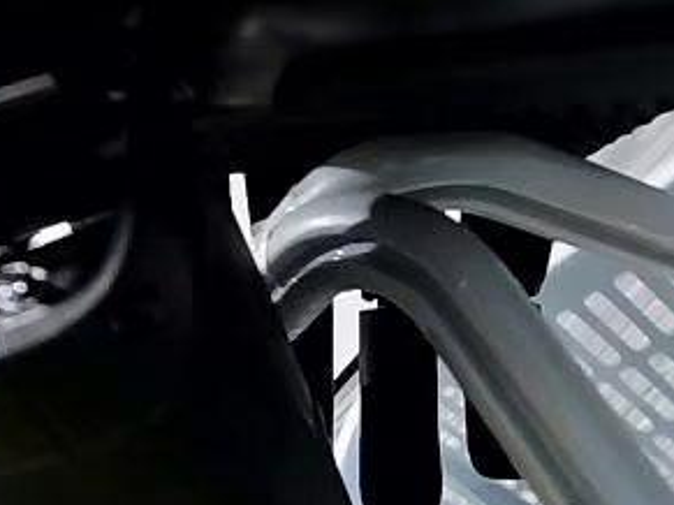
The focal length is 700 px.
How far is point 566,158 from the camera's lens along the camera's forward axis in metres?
0.077

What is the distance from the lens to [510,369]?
0.070 m

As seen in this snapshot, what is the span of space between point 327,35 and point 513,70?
0.016 metres

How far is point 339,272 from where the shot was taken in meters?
0.075

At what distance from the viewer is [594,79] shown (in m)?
0.063

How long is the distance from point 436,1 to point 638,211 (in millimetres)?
44

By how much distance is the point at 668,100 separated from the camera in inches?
2.61

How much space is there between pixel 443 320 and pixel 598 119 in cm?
2.4

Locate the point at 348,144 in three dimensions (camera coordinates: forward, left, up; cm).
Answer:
(7.3, -0.1, 1.0)

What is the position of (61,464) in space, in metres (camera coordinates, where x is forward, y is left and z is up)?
(0.054, 0.022, -0.017)

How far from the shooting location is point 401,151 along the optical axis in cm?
7.2

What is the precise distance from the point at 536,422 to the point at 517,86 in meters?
0.032

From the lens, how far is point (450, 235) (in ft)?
0.239

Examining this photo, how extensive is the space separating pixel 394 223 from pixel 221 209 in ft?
0.063

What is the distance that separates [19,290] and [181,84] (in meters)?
0.021

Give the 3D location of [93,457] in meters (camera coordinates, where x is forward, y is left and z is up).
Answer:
(0.055, 0.020, -0.017)

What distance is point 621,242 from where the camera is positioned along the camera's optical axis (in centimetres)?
8.9

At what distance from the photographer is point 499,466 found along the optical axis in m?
0.125
